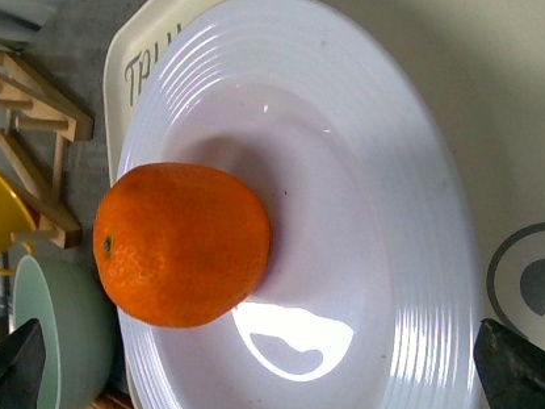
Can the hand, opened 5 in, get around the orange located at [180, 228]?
Yes.
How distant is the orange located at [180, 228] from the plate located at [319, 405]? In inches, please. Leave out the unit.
3.5
